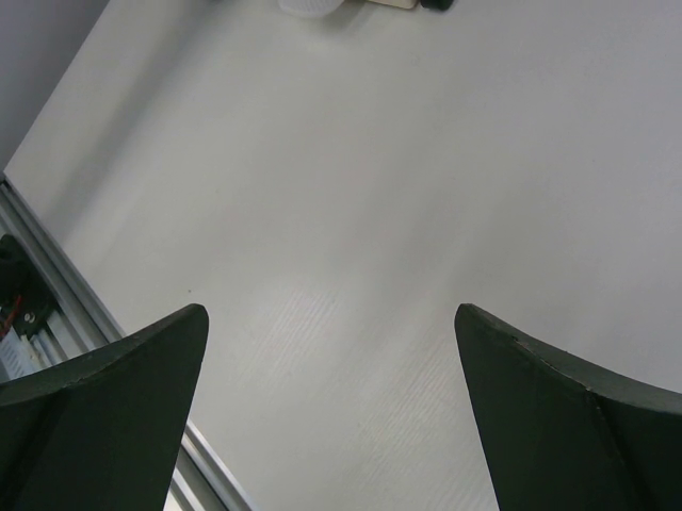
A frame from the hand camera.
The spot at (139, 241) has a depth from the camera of 50.7 cm.
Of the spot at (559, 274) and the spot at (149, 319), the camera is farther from the spot at (149, 319).
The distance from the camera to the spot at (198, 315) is 14.0 cm.
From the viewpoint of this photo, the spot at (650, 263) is 26.9 cm away.
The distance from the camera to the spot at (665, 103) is 29.0 cm.
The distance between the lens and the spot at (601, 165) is 29.8 cm.
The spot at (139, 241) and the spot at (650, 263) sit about 50.8 cm from each other.
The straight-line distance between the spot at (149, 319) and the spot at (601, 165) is 45.6 cm.
